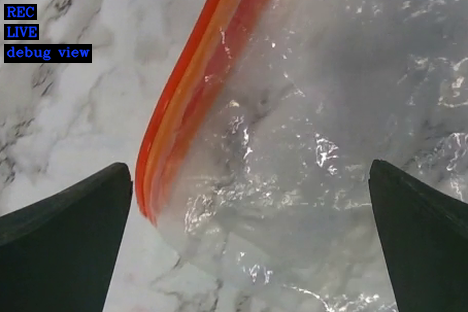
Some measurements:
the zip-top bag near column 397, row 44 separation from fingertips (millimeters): 78
